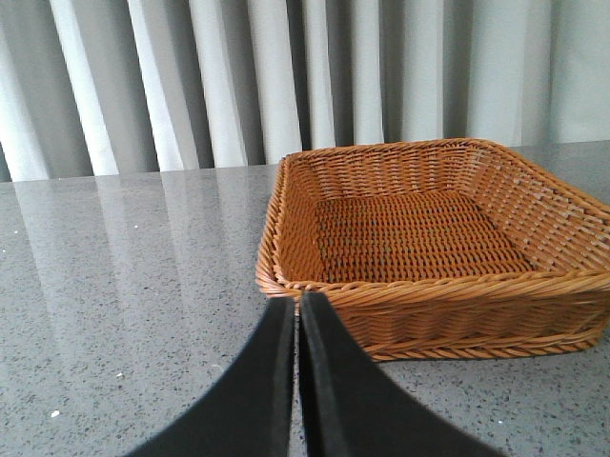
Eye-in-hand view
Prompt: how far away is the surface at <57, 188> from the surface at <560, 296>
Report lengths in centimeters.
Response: Approx. 70.7 cm.

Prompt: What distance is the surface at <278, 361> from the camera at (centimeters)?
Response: Approx. 8.2 cm.

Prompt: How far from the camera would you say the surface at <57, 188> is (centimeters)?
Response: Approx. 72.6 cm.

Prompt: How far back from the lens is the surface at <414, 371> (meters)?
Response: Approx. 0.291 m.

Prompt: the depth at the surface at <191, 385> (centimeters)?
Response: Approx. 29.5 cm.

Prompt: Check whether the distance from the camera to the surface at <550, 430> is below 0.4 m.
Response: Yes.

